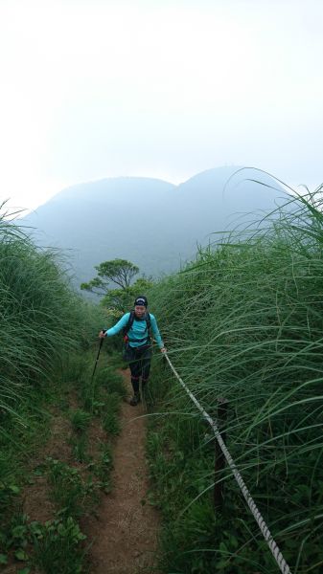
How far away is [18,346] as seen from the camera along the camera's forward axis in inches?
156

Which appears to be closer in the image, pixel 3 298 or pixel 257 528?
pixel 257 528

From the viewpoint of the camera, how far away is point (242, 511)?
2.19 m

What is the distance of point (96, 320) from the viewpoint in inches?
365

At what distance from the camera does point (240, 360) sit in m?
2.31

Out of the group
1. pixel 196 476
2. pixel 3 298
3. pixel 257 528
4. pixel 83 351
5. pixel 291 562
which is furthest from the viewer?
pixel 83 351

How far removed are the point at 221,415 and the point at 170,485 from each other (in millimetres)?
1682

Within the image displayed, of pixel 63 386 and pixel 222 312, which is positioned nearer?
pixel 222 312

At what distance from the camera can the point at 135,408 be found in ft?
17.1

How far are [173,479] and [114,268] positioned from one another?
83.3 ft

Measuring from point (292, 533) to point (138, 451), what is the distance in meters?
2.75

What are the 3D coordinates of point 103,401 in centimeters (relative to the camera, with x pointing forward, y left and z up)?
(473, 88, -172)

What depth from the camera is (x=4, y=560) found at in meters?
2.24

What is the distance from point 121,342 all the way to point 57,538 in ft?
18.8

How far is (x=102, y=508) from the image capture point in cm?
314

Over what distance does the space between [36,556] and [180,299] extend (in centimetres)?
459

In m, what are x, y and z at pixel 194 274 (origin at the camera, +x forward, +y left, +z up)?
(6.13, -0.63, 0.25)

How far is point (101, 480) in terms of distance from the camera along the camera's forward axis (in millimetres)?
3402

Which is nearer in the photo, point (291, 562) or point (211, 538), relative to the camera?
point (291, 562)

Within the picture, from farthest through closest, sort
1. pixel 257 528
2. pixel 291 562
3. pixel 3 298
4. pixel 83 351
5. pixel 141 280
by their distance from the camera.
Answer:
pixel 141 280, pixel 83 351, pixel 3 298, pixel 257 528, pixel 291 562

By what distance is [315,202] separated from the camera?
94.9 inches

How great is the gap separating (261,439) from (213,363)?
648mm

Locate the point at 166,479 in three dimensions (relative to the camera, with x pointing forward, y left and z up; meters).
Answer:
(3.33, -0.05, -2.04)
